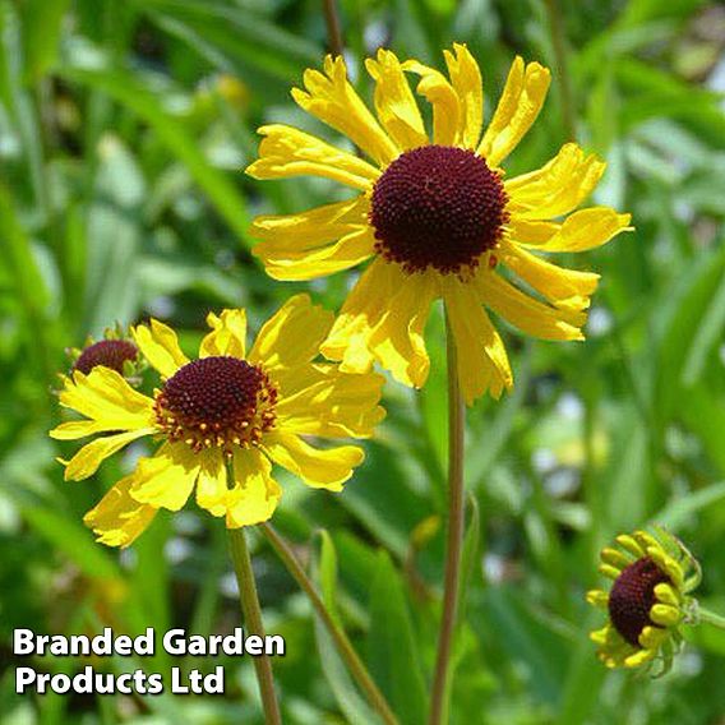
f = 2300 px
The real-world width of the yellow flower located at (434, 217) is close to 45 millimetres.
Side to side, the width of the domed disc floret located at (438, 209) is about 17 millimetres.
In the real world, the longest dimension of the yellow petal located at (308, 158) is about 15 millimetres.
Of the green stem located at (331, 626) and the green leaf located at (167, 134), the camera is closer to the green stem.
